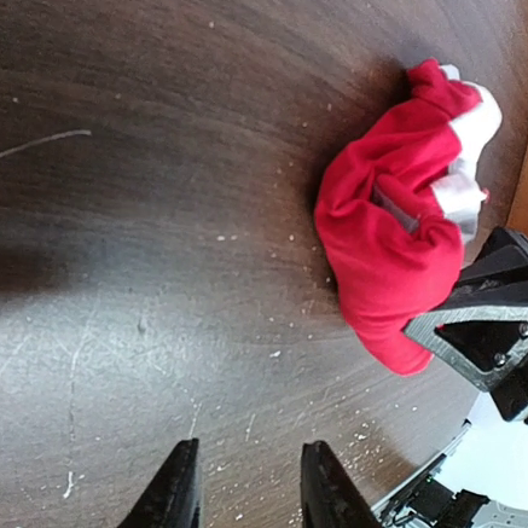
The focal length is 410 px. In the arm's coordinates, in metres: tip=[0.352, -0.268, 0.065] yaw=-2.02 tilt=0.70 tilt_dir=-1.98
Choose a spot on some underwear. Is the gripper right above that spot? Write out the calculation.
Underwear: pixel (390, 238)
Going straight down, the gripper lands at: (149, 351)
Offset right in the picture ≈ 0.077 m
Offset up in the picture ≈ 0.033 m
Picture right, in the arm's axes = (cos(yaw), sin(yaw)) = (cos(-2.02), sin(-2.02)) = (-0.434, -0.901)
Picture up, in the arm's axes = (-sin(yaw), cos(yaw)) = (0.901, -0.434)
Move = offset right × picture right + offset up × picture up = 0.077 × (-0.434, -0.901) + 0.033 × (0.901, -0.434) = (-0.004, -0.084) m
Goal = tip + move = (0.352, -0.268) + (-0.004, -0.084) = (0.348, -0.352) m
Length of the move = √((-0.004)² + (-0.084)²) = 0.084 m
Lined up (within 0.02 m)? 0.084 ≥ 0.02, so no
